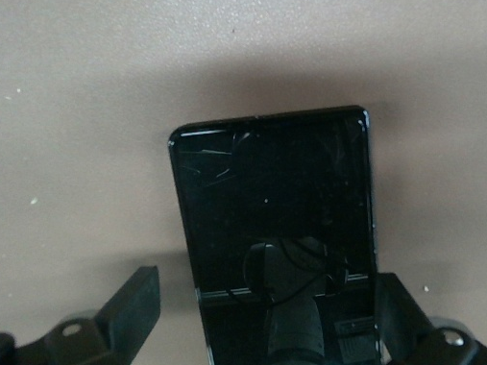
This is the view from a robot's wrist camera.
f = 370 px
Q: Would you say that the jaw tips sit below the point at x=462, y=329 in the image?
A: No.
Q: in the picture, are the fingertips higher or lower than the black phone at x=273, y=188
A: The fingertips are lower in the picture.
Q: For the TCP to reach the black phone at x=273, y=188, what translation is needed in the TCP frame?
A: 0.2 centimeters right, 4.7 centimeters up and 2.7 centimeters back from the fingertips.
